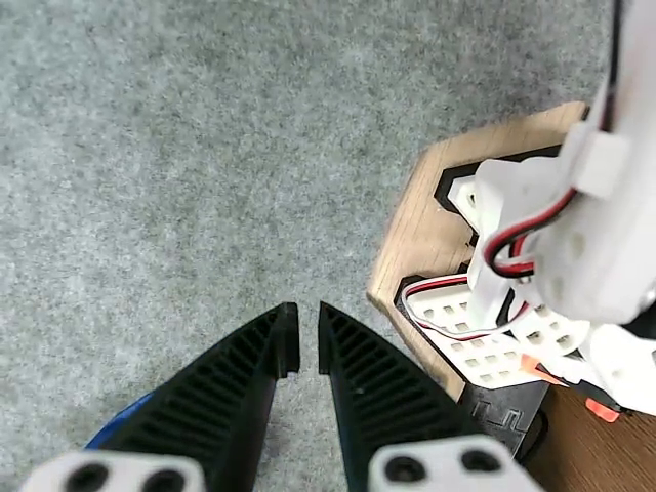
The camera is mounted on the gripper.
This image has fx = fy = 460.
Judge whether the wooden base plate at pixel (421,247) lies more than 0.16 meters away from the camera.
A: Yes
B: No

A

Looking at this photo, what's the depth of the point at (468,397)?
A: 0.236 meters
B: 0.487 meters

A

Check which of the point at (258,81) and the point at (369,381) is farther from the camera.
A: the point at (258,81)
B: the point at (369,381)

A

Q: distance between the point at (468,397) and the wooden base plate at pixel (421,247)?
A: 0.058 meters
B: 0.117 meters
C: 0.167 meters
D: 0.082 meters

D

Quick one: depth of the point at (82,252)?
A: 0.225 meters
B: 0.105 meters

A

